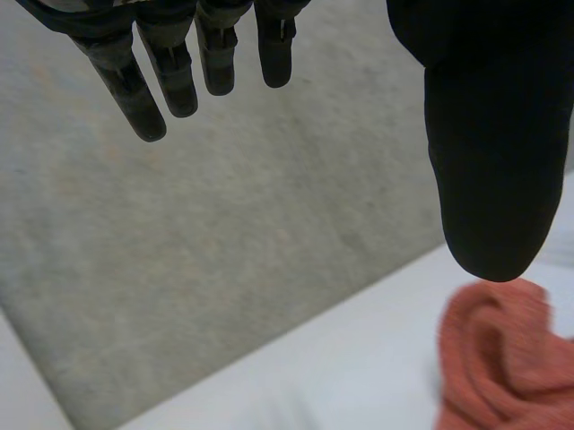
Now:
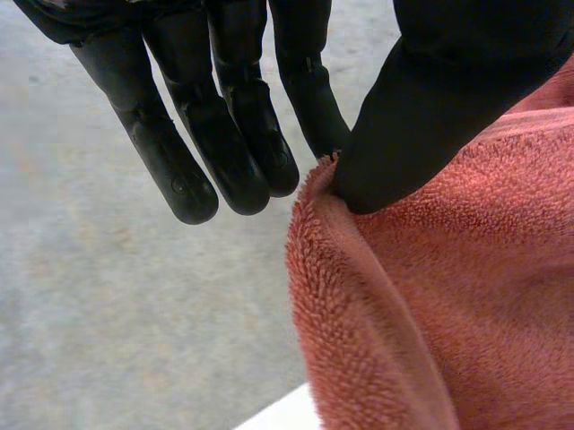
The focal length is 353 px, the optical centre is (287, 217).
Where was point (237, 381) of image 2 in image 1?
[264, 304]
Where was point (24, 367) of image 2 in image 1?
[60, 281]
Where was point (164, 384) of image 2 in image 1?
[194, 304]
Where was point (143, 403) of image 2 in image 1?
[175, 320]
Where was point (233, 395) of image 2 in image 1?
[260, 317]
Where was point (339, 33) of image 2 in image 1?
out of view
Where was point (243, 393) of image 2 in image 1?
[270, 316]
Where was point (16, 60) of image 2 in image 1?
out of view
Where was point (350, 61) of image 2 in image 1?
out of view
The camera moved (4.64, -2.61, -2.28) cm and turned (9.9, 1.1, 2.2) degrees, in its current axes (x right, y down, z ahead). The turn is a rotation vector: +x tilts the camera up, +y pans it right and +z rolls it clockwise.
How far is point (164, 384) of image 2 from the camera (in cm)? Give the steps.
Match in image 1: (194, 304)
Lens distortion: small
With the camera's turn undone = (194, 304) rotated by (-9.9, -1.1, -2.2) degrees = (186, 377)
Parallax in x = 186 - 164 = 22 px
Pixels from centre = 186 - 287 = -101 px
Depth = (focal length * move right - pixels from centre * move ahead) / parallax = (353 * 4.64 - (-101) * (-2.28)) / 22 = (1637.92 - 230.28) / 22 = 1407.64 / 22 = 64.0 cm
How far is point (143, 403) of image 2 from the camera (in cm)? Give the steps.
Match in image 1: (175, 320)
Lens distortion: small
With the camera's turn undone = (175, 320) rotated by (-9.9, -1.1, -2.2) degrees = (165, 396)
Parallax in x = 165 - 143 = 22 px
Pixels from centre = 165 - 287 = -122 px
Depth = (focal length * move right - pixels from centre * move ahead) / parallax = (353 * 4.64 - (-122) * (-2.28)) / 22 = (1637.92 - 278.16) / 22 = 1359.76 / 22 = 61.8 cm
